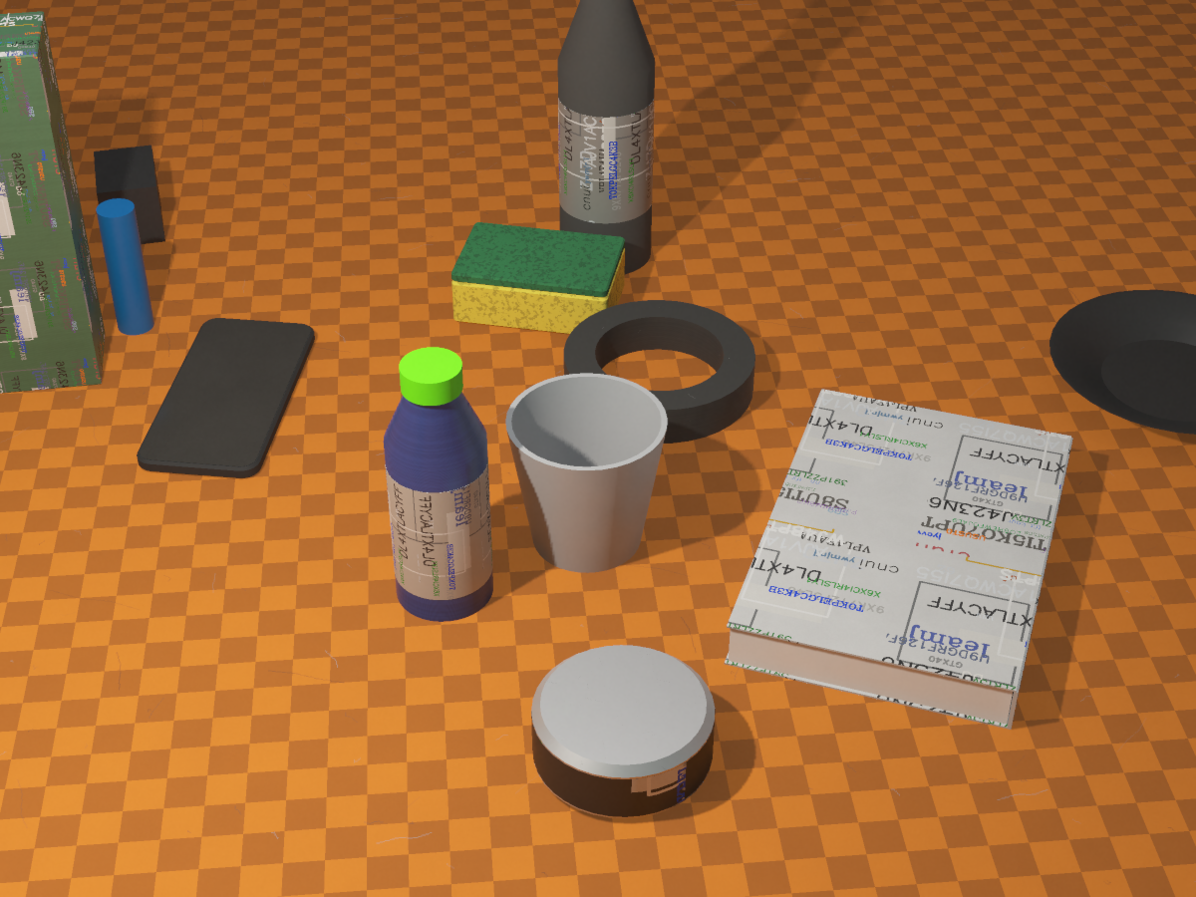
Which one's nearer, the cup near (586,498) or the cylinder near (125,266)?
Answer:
Going with the cup.
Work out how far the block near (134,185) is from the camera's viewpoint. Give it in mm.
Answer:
1235 millimeters or so.
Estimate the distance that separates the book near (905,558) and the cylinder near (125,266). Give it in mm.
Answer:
Estimated: 503 millimeters.
